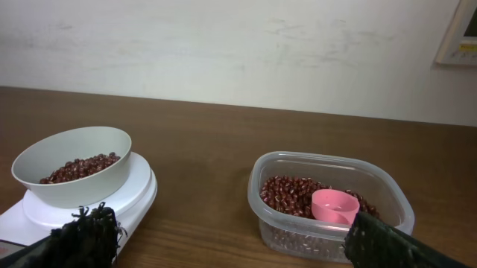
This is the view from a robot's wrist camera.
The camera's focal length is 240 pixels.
In the approach direction, what's the distance between the fingertips and the pink scoop? Round it. Tell me briefly.
That'd be 11 centimetres.
In the approach direction, what's the distance between the fingertips and the white bowl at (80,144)? Round it. Tell me briefly.
That'd be 22 centimetres.
How far left or right should I steer the arm to line up with the pink scoop? Round it. Tell me briefly.
It comes to 10 centimetres to the right.
In the left-right direction, how far is the white bowl from the fingers? Round it. Tell me briefly.
Probably 22 centimetres to the left.
